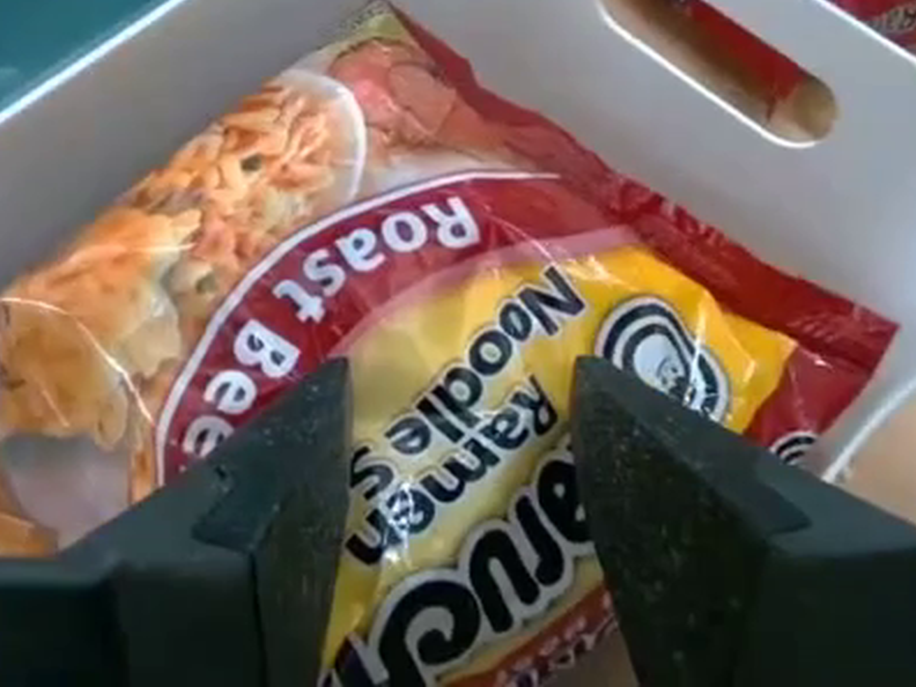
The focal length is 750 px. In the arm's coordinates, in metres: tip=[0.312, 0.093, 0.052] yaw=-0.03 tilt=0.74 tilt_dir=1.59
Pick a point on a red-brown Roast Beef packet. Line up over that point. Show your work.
Red-brown Roast Beef packet: pixel (343, 318)
Where the gripper would land: (461, 405)
Gap right in the image ≈ -0.017 m
Gap up in the image ≈ 0.013 m
Image right, in the arm's axes = (cos(yaw), sin(yaw)) = (cos(-0.03), sin(-0.03)) = (1.000, -0.030)
Image up, in the arm's axes = (-sin(yaw), cos(yaw)) = (0.030, 1.000)
Move = gap right · image right + gap up · image up = -0.017 · (1.000, -0.030) + 0.013 · (0.030, 1.000) = (-0.017, 0.014) m
Target = tip + move = (0.312, 0.093) + (-0.017, 0.014) = (0.295, 0.107) m
Length of the move = √((-0.017)² + 0.014²) = 0.022 m
Lined up already (within 0.02 m)? 0.022 ≥ 0.02, so no
